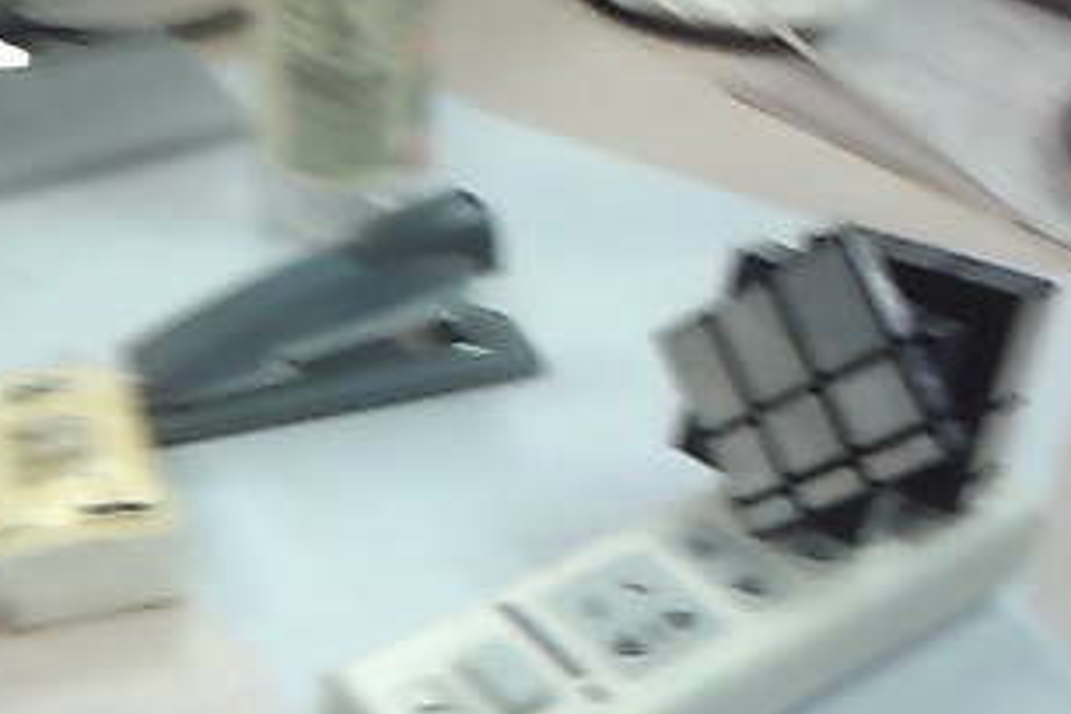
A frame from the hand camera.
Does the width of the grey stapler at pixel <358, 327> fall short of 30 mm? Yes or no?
no

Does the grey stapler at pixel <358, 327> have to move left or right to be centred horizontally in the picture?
right

